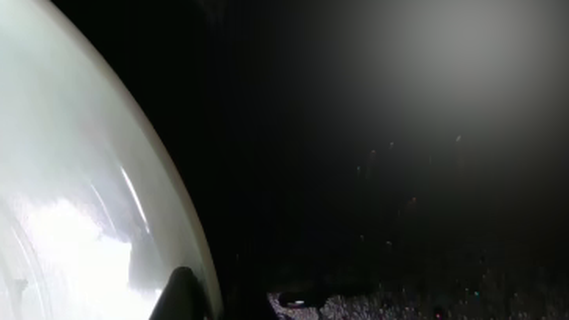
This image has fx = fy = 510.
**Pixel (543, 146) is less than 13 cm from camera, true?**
yes

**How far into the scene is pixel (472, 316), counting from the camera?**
10.4 cm

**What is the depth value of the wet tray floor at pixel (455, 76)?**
9.1 cm

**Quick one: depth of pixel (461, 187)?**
9.7 cm

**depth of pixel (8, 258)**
9.7 cm

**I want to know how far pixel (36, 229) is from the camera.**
9.5 cm

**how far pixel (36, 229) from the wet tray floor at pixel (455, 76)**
8.2 cm

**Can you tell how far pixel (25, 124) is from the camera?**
8.9 cm

